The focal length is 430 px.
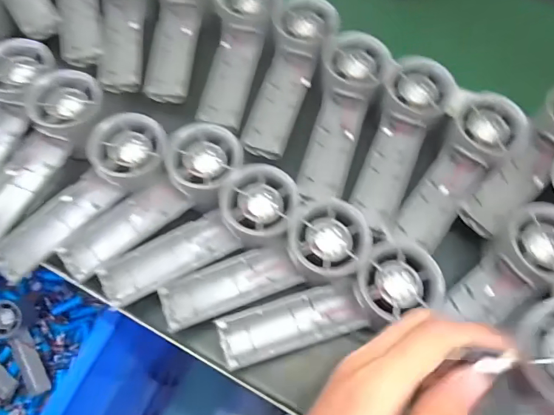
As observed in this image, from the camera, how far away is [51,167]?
0.370 meters

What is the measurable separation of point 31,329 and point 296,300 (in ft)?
1.891

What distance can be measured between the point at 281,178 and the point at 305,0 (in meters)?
0.178

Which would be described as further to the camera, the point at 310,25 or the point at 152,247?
the point at 310,25

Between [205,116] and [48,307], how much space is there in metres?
0.530

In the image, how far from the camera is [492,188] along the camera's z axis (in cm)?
35.7

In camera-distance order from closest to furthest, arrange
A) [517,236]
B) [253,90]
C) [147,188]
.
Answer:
[517,236] → [147,188] → [253,90]

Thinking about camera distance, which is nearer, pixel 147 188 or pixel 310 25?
pixel 147 188

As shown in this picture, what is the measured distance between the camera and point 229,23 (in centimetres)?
41.6

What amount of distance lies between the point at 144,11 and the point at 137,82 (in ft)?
0.279

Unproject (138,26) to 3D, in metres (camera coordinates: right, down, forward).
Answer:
(-0.133, -0.173, 0.414)

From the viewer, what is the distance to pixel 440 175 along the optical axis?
36.4cm

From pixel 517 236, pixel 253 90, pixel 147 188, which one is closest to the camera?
pixel 517 236

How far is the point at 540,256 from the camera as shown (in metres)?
0.316

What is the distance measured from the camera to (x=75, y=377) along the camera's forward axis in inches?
16.70

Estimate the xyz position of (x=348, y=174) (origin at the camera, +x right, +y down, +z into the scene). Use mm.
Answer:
(60, -28, 362)

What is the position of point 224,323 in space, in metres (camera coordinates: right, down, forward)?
(-0.038, 0.083, 0.309)

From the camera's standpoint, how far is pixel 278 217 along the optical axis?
1.070ft

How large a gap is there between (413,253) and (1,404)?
2.177 feet

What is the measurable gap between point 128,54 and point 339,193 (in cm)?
24.3

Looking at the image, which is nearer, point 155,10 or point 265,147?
point 265,147

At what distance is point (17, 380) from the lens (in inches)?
26.14

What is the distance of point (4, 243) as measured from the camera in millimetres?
332
